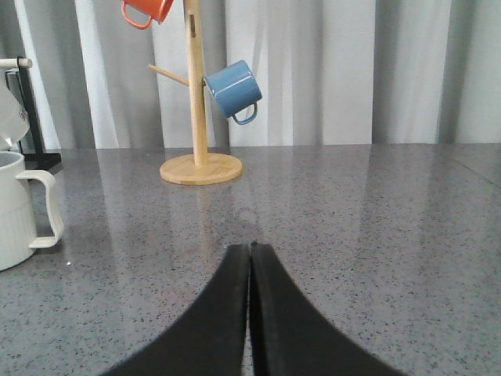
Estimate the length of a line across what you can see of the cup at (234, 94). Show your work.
True span: about 6.4 cm
Edge pixels: (218, 103), (257, 84)
Span in the image = sqrt((257 - 218)^2 + (103 - 84)^2) = 43 px
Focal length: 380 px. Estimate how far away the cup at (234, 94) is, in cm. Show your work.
Distance = focal length * true span / span in the image = 380 * 6.4 / 43 = 56.6 cm
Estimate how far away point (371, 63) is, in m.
0.694
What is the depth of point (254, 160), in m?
0.671
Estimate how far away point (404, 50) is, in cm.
69.6
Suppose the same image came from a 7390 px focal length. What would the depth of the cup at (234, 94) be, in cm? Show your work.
Distance = focal length * true span / span in the image = 7390 * 6.4 / 43 = 1099.9 cm
